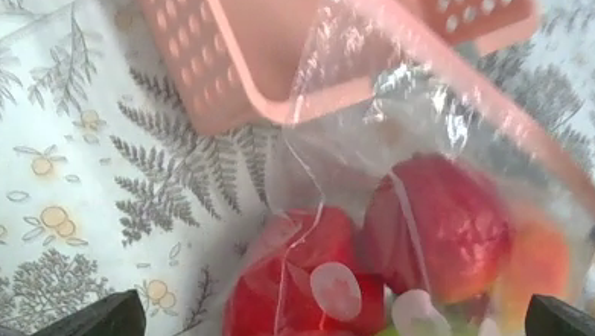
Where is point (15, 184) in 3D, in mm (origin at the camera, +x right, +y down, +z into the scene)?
(-128, 8, 308)

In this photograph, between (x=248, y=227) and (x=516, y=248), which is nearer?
(x=516, y=248)

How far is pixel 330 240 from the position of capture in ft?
0.983

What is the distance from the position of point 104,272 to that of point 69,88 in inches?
3.58

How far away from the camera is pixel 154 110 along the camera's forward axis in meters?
0.348

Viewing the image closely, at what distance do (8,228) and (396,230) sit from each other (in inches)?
6.94

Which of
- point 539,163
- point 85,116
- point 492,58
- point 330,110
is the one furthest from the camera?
point 492,58

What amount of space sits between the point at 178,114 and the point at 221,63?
74 mm

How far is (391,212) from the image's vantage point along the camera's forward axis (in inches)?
12.00

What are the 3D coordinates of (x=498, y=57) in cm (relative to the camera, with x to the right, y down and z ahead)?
(15.1, -8.2, 48.9)

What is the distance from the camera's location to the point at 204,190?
0.353 meters

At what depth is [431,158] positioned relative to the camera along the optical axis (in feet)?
1.052

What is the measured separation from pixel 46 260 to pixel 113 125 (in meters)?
0.074

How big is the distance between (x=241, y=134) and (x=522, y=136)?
0.509 feet

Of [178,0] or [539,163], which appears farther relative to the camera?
[539,163]

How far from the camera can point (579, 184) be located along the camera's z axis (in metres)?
0.374

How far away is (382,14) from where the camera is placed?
0.307 m

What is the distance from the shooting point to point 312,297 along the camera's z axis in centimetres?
27.7

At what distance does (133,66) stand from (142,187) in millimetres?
63

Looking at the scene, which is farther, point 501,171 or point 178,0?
point 501,171

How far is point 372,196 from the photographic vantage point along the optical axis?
12.39 inches

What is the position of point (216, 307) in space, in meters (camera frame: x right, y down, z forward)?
(-0.042, 0.074, 0.343)

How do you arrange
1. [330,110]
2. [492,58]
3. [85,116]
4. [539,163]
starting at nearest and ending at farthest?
[330,110], [85,116], [539,163], [492,58]
